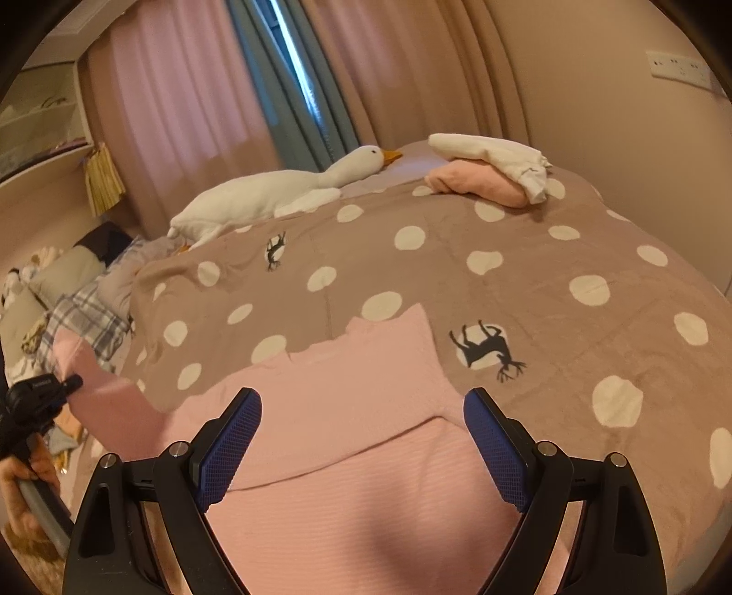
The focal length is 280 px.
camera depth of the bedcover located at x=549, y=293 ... 34 cm
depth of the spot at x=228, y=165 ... 121 cm
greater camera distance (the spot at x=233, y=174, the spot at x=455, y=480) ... the spot at x=233, y=174
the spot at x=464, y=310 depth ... 38 cm
